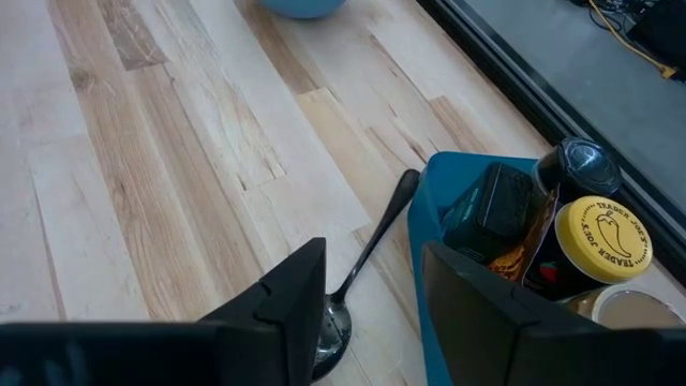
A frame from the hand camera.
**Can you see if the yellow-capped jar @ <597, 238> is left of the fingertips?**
no

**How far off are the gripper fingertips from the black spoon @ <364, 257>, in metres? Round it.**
0.17 metres

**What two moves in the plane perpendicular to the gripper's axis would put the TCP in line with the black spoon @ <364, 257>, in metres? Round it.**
right 0.01 metres / down 0.09 metres

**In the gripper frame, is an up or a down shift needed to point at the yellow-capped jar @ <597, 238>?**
down

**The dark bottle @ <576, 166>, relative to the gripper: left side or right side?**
right

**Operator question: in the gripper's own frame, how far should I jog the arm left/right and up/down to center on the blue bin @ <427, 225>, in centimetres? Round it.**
right 5 centimetres / down 5 centimetres

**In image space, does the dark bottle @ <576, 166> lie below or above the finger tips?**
above

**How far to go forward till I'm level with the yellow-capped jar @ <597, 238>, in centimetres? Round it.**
7 centimetres

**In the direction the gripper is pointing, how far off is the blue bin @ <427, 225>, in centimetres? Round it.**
12 centimetres

